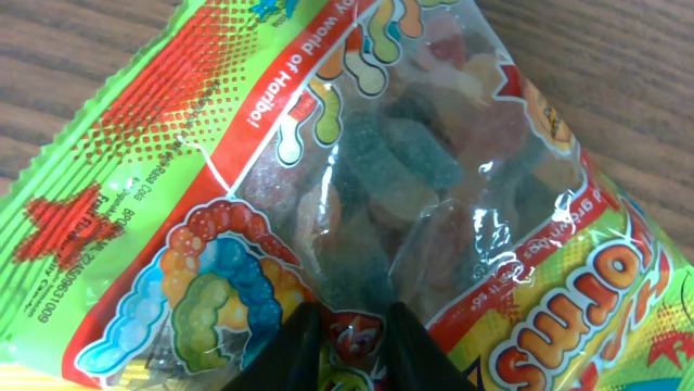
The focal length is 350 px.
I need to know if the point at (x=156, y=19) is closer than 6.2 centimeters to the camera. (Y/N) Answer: N
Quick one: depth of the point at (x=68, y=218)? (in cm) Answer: The distance from the camera to the point at (x=68, y=218) is 8.4 centimeters.
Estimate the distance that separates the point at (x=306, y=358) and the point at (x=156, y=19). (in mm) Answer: Straight-line distance, the point at (x=306, y=358) to the point at (x=156, y=19): 104 millimeters.
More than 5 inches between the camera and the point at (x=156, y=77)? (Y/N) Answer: N
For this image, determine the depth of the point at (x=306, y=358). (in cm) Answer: The point at (x=306, y=358) has a depth from the camera of 7.3 centimeters.
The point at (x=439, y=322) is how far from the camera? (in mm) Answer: In this image, the depth of the point at (x=439, y=322) is roughly 89 millimeters.
